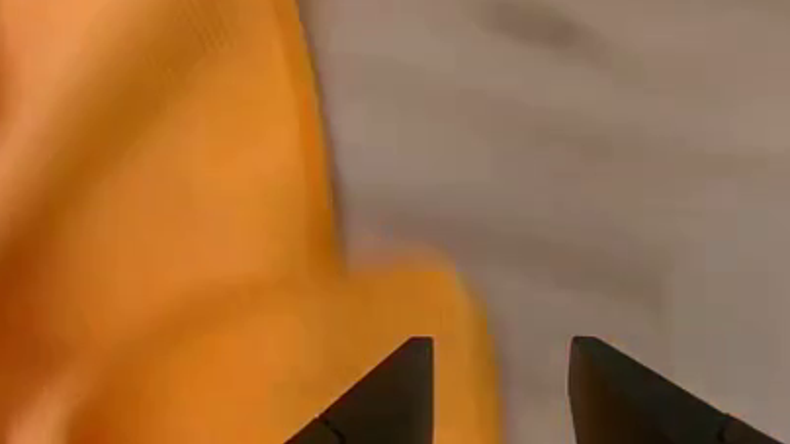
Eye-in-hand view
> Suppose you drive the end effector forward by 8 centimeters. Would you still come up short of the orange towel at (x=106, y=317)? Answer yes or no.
no
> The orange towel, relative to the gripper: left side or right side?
left
